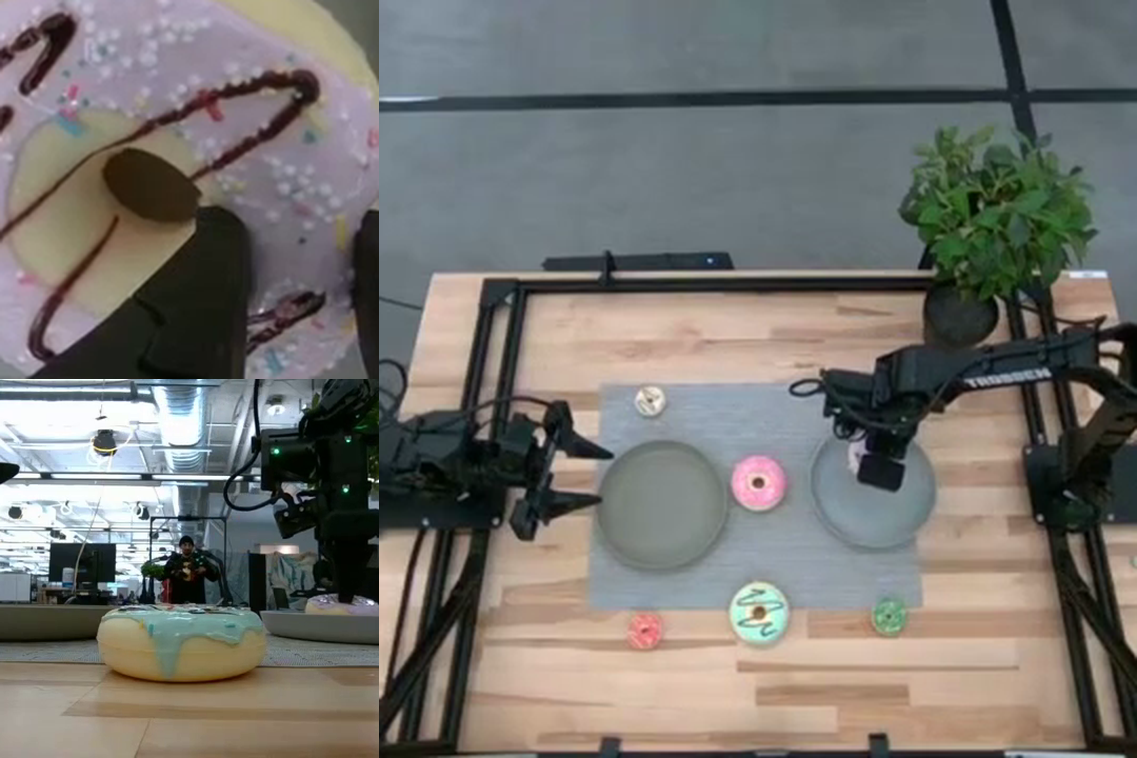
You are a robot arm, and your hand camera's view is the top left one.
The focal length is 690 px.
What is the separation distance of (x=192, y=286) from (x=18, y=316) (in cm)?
4.5

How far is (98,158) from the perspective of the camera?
106mm

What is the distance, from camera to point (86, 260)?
112mm

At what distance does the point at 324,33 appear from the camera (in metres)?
0.09

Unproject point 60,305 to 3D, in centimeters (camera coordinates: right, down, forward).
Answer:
(-2.0, 1.8, 11.4)

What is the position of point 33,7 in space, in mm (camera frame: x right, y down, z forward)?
(-21, -24, 92)

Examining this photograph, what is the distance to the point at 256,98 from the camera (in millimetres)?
92

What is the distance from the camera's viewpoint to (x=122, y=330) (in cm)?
7.0

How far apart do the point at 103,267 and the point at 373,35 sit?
0.06 m

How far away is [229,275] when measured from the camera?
0.08 metres

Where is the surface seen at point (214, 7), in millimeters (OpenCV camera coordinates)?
(3, -24, 89)

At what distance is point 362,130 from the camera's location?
3.73 inches

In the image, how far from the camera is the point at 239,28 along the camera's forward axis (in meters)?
0.09

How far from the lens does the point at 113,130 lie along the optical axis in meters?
0.10

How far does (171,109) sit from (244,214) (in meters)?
0.02
